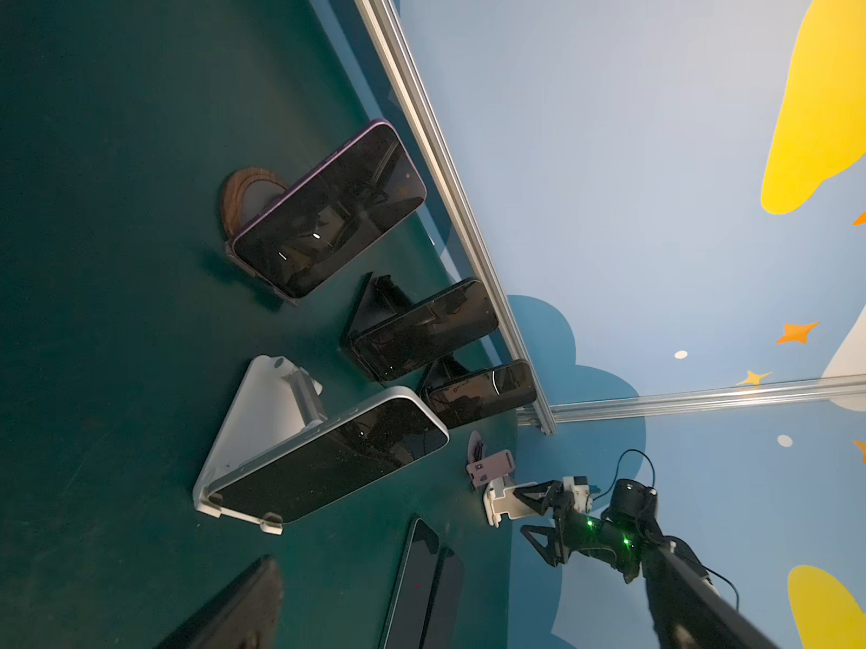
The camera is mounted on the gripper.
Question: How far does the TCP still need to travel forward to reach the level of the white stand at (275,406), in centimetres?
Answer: 16.9 cm

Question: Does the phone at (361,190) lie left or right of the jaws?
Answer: Left

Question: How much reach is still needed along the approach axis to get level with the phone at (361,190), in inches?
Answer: 8.7 in

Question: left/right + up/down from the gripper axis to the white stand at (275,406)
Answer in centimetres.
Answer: 14.7 cm to the left, 7.9 cm down

